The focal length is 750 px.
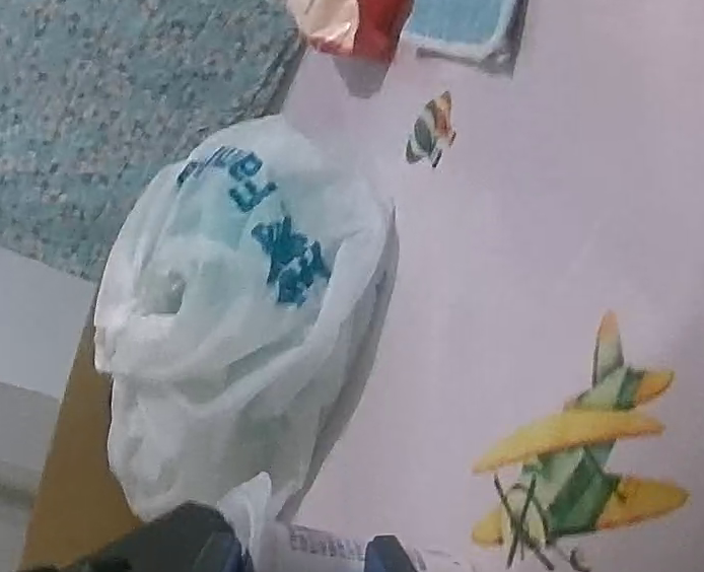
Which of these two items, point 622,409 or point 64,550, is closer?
point 622,409

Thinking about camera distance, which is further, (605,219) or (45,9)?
(45,9)

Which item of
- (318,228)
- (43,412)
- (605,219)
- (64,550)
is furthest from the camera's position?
(43,412)

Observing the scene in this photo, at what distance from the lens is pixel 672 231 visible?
15.4 centimetres

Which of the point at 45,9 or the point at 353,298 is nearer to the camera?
the point at 353,298

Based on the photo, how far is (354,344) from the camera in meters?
0.316

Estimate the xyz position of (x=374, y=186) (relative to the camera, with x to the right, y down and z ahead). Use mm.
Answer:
(12, -50, 377)

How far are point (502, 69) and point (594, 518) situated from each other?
0.171 m

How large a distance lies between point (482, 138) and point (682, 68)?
0.111 metres

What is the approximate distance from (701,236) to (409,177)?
0.200 m

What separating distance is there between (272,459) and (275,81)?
1.796 metres

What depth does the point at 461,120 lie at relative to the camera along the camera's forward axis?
295 mm

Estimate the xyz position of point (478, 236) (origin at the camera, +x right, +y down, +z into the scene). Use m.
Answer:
(0.042, -0.017, 0.253)

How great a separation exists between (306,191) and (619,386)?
0.681 feet

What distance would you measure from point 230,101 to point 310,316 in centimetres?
181.9

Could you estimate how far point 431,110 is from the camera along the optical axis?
334 millimetres

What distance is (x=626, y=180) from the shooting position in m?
0.175

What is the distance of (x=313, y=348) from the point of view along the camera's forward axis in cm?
30.5

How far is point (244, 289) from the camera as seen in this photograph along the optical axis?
31.0cm

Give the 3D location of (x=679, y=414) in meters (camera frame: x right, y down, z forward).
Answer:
(0.065, 0.024, 0.140)

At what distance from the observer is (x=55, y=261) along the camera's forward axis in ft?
7.166

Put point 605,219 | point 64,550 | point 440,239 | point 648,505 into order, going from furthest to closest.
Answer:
point 64,550
point 440,239
point 605,219
point 648,505

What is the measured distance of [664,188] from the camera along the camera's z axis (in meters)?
0.161
